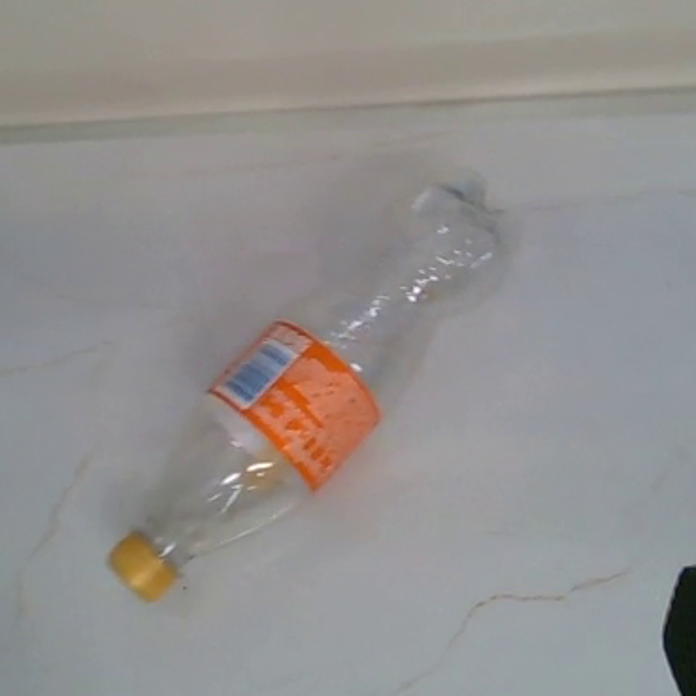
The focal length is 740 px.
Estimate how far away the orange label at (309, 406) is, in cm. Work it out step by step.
True size ~ 6.5 cm
Opposite edges: (250, 351), (354, 449)
Apparent size = sqrt((354 - 250)**2 + (449 - 351)**2) = 143 px
Depth = focal length * true size / apparent size = 740 * 6.5 / 143 = 33.6 cm
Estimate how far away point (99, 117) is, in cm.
51.3
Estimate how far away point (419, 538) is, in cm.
35.8
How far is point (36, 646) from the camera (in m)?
0.351
